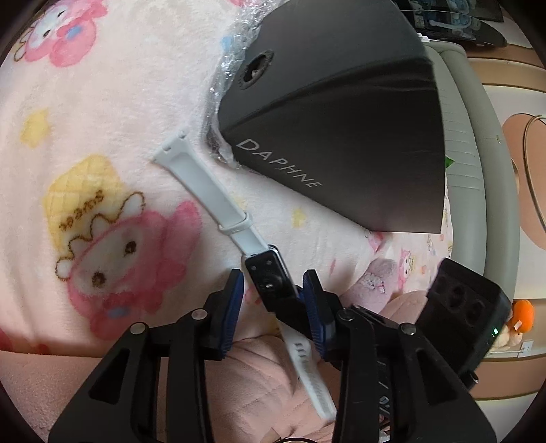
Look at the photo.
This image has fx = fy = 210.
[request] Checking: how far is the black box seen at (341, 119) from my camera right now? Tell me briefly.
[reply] The black box seen at (341, 119) appears at a camera distance of 79 mm.
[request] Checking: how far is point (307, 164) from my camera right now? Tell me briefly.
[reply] Point (307, 164) appears at a camera distance of 122 mm.
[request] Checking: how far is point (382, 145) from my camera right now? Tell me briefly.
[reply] Point (382, 145) appears at a camera distance of 88 mm.
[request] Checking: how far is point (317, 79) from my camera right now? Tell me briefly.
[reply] Point (317, 79) appears at a camera distance of 63 mm.
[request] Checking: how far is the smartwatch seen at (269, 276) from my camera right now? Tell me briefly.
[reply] The smartwatch seen at (269, 276) appears at a camera distance of 133 mm.
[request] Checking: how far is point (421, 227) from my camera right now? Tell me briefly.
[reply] Point (421, 227) appears at a camera distance of 205 mm.
